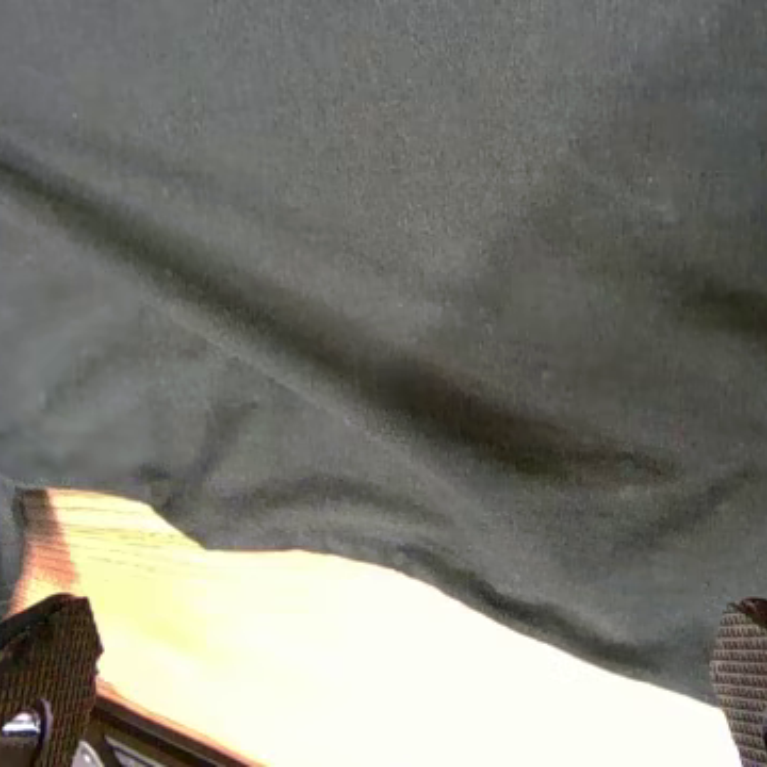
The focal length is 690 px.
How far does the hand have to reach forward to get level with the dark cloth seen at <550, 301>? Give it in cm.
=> Approximately 8.1 cm.
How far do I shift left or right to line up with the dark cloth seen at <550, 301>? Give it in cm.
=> 3.3 cm right.
